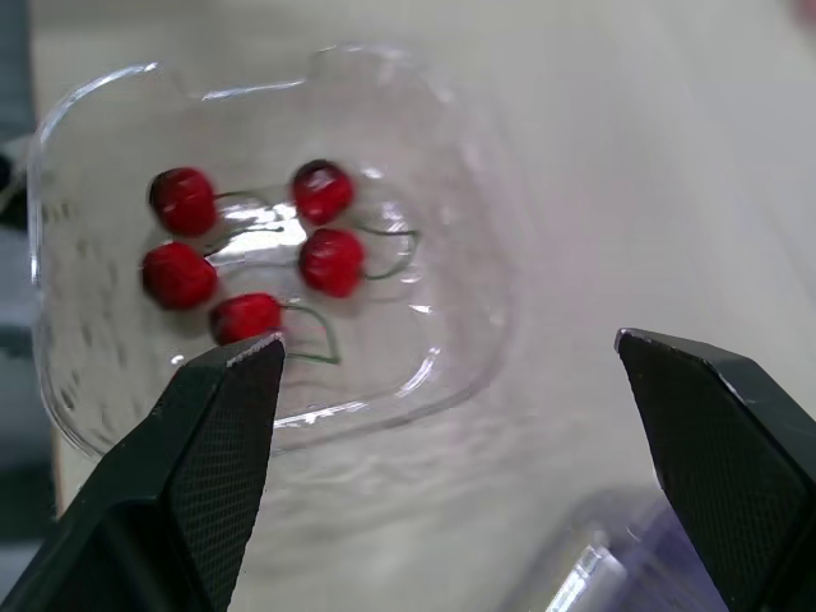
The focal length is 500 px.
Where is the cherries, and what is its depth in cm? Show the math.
Position in the image: (330, 262)
Opposite edges: (331, 228), (331, 296)
Size in the image = 296 - 228 = 68 px
Physical size ~ 3.2 cm
Depth = focal length * physical size / size in the image = 500 * 3.2 / 68 = 23.5 cm
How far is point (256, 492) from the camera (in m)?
0.083
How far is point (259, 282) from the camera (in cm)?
24.0
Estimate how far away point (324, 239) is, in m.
0.236
